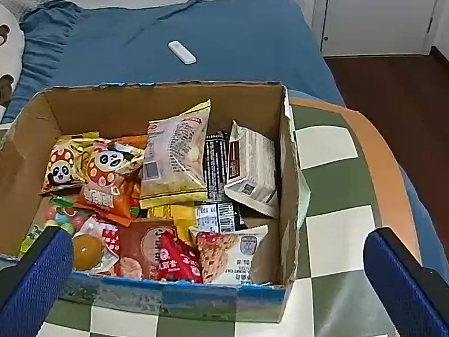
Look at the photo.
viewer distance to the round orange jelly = 36 centimeters
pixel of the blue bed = column 249, row 37
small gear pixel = Small gear not found
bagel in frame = No
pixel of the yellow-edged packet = column 177, row 163
